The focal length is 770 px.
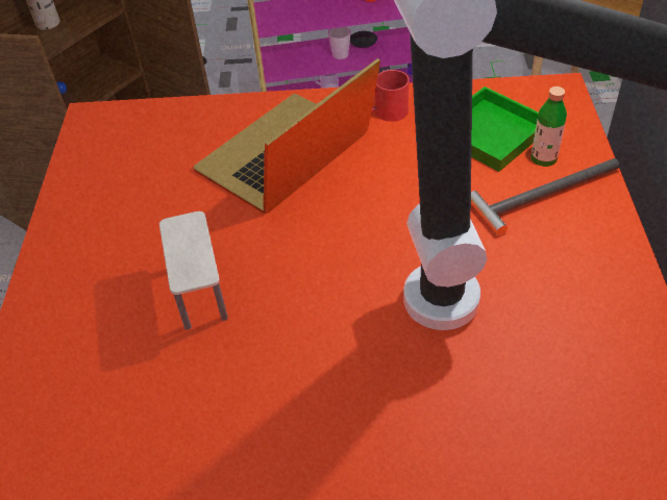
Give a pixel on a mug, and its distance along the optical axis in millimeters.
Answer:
(392,100), 1728 millimeters

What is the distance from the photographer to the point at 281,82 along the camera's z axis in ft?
9.56

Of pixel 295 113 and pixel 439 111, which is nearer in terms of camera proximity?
pixel 439 111

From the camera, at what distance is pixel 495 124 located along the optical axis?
1741 mm

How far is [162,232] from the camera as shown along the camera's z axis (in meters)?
1.40

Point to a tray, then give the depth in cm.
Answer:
(500, 128), 173.0 cm

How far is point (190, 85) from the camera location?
247.4 centimetres

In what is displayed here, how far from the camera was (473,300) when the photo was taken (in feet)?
4.50

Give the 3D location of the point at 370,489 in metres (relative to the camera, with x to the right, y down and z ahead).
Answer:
(0.057, 0.366, 1.183)

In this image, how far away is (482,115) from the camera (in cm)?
176.6

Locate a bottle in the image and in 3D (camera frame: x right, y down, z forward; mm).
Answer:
(549, 129), at (439, -244, 1570)

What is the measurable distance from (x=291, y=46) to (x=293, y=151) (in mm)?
1344

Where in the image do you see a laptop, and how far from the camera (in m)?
(293, 144), 1.497 m

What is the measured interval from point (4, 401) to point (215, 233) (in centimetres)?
49.8

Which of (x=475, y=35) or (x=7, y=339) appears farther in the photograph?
(x=7, y=339)

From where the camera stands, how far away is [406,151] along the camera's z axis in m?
1.70

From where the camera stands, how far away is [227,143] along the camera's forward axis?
5.692 feet

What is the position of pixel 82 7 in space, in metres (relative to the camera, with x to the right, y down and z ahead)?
(-0.783, -0.757, 2.416)

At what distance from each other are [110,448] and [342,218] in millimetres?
629

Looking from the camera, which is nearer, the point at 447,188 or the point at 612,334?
the point at 447,188

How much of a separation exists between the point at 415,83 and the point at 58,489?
2.704ft
